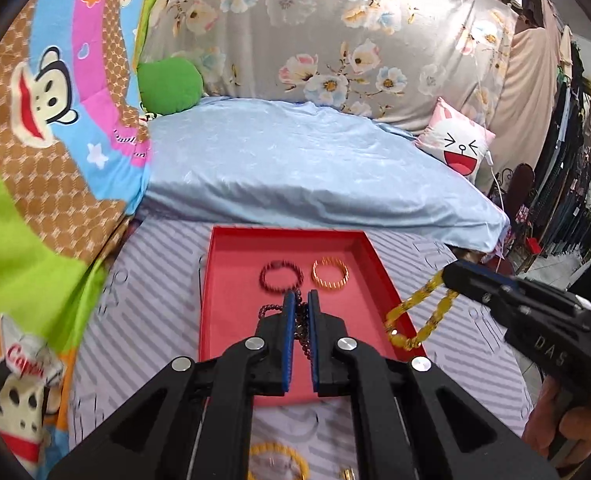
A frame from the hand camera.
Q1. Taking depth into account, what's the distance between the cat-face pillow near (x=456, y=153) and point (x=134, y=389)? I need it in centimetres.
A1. 135.7 centimetres

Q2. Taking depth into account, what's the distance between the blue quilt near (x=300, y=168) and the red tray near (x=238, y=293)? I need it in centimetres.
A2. 35.3 centimetres

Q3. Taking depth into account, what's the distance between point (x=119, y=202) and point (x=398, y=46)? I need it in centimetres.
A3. 129.1 centimetres

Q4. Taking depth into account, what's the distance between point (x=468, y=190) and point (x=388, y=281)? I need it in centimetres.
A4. 79.1 centimetres

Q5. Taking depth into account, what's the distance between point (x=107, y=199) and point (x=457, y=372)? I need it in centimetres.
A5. 63.9 centimetres

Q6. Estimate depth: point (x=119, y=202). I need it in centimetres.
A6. 33.7 centimetres

